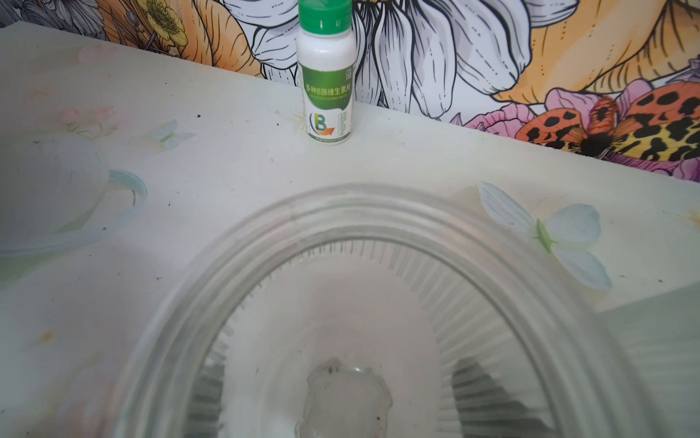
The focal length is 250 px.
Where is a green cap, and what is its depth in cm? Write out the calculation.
Location: (324, 15)
Opposite edges: (299, 17), (351, 17)
Size in the image = 351 − 299 = 52 px
Real size ≈ 3.8 cm
Distance = focal length × real size ÷ size in the image = 250 × 3.8 ÷ 52 = 18.3 cm
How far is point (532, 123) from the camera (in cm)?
25.9
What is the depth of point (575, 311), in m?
0.177
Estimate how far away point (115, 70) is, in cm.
31.6
